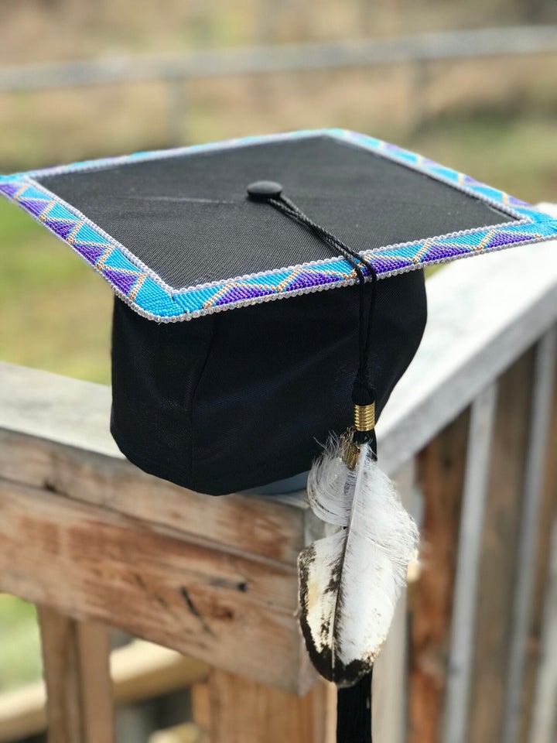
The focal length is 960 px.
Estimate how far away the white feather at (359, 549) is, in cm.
71.6
